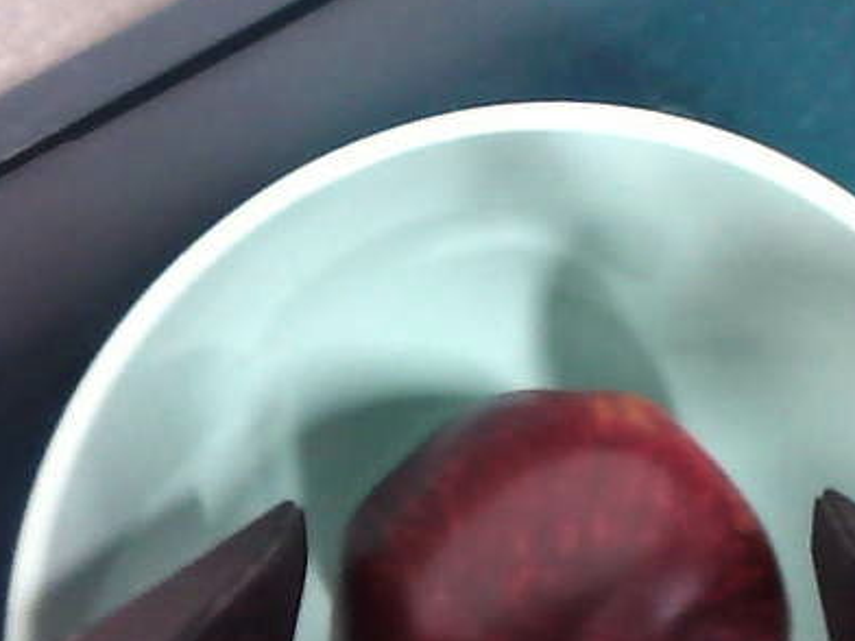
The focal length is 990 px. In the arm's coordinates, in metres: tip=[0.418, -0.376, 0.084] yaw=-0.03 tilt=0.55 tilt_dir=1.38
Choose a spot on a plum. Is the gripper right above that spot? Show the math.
Plum: at (568, 624)
Spot straight below the gripper: (572, 524)
Gap right in the picture: about -0.003 m
Gap up in the picture: about -0.009 m
Picture right, in the arm's axes = (cos(yaw), sin(yaw)) = (cos(-0.03), sin(-0.03)) = (1.000, -0.030)
Picture up, in the arm's axes = (-sin(yaw), cos(yaw)) = (0.030, 1.000)
Move = gap right * picture right + gap up * picture up = -0.003 * (1.000, -0.030) + (-0.009) * (0.030, 1.000) = (-0.003, -0.009) m
Target = tip + move = (0.418, -0.376) + (-0.003, -0.009) = (0.415, -0.385) m
Length of the move = sqrt((-0.003)^2 + (-0.009)^2) = 0.009 m
Lined up (within 0.02 m)? 0.009 < 0.02, so yes
